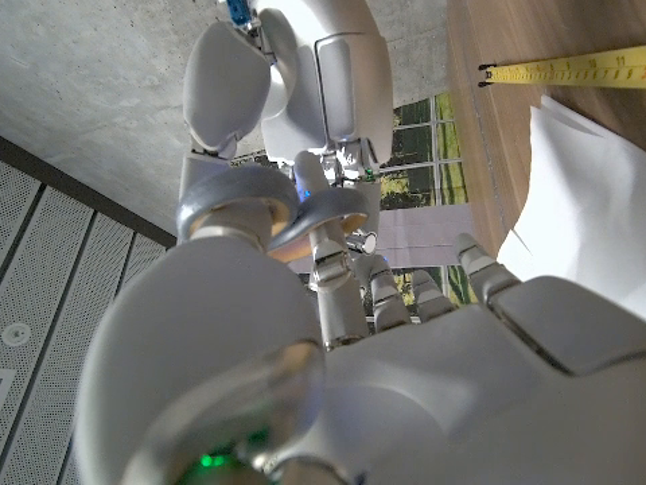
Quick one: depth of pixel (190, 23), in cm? It's 79.9 cm away.
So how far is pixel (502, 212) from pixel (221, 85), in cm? Around 40.7 cm.
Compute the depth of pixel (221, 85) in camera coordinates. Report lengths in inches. Estimated at 6.6 in.
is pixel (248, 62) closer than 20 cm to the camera yes
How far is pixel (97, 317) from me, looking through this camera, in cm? About 140.8 cm from the camera.
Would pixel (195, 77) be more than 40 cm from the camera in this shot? no
